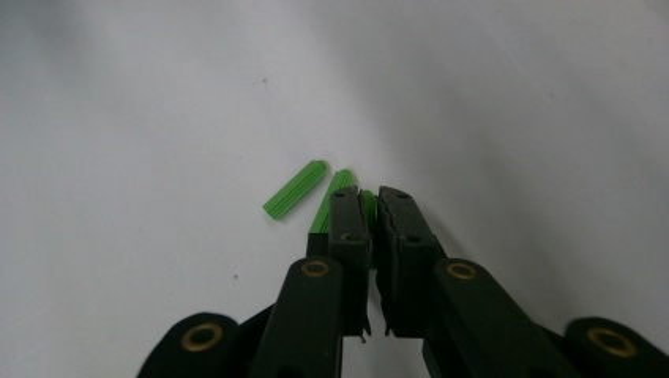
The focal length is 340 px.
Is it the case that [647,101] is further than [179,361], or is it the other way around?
[647,101]

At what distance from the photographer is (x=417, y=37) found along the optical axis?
13.3cm

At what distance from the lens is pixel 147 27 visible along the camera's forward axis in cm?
14.6

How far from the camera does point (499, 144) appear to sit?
11.9 centimetres

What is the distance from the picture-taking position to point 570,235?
109mm

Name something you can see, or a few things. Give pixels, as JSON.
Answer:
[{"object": "green plug", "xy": [368, 207]}]

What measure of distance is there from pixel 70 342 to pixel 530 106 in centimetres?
17.8

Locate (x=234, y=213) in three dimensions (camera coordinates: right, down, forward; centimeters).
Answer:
(-3.5, 0.9, 12.1)

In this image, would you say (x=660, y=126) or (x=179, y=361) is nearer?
(x=179, y=361)

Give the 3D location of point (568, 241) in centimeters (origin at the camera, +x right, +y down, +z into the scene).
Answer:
(7.5, 1.7, 10.8)

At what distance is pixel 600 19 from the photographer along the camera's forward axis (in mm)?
128

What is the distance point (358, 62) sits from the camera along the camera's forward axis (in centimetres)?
13.3

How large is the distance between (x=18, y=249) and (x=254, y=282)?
9.0cm

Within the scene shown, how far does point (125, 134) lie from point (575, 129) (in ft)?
0.543

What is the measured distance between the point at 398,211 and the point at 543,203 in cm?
6.1

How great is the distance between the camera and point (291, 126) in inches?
5.03

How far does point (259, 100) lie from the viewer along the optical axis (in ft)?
0.433

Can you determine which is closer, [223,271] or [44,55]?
[223,271]
